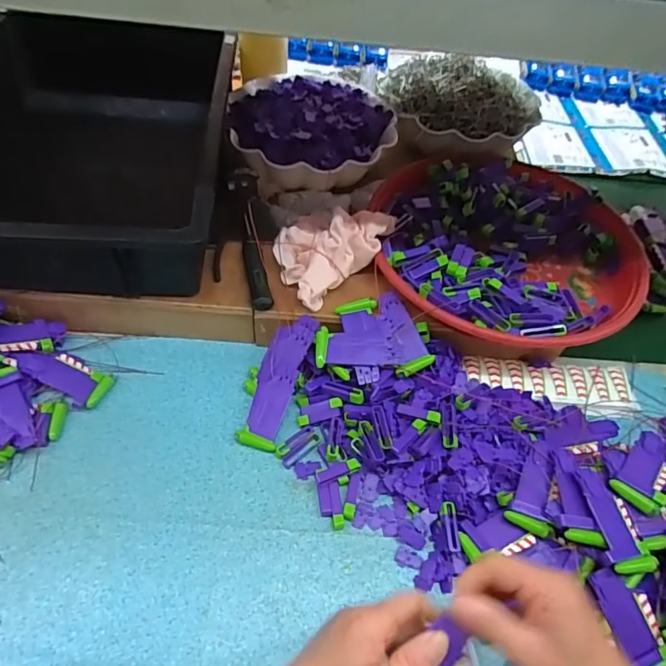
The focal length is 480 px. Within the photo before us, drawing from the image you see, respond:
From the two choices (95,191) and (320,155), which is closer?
(320,155)

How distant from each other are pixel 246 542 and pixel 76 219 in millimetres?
577

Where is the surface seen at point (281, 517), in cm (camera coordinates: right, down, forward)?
(-4.9, 17.4, 43.3)

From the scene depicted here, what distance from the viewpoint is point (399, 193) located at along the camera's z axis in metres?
0.63

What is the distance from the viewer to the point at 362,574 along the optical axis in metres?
0.41

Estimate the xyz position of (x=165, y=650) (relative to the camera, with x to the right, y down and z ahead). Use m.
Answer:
(-0.136, 0.257, 0.357)

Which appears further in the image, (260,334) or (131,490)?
(260,334)

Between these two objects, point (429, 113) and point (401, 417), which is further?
point (429, 113)

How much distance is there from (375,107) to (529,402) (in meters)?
0.44

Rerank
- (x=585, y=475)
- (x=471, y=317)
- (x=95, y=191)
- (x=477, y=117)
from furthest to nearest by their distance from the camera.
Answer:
(x=95, y=191) → (x=477, y=117) → (x=471, y=317) → (x=585, y=475)

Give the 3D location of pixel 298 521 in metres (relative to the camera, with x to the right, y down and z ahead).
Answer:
(-0.033, 0.178, 0.432)

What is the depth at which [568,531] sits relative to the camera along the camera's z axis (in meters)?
0.40

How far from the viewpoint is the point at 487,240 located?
608 mm

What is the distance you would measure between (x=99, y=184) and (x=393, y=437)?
0.59m

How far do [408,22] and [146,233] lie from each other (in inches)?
15.00

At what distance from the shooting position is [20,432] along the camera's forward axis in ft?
1.45

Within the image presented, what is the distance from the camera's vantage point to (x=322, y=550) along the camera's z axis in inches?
16.43

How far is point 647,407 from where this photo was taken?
0.55 metres

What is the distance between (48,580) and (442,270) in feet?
1.58

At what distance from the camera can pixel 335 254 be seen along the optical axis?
524 mm

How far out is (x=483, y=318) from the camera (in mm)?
492

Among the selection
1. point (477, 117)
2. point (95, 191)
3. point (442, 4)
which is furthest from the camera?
point (95, 191)

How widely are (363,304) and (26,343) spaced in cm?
35.8
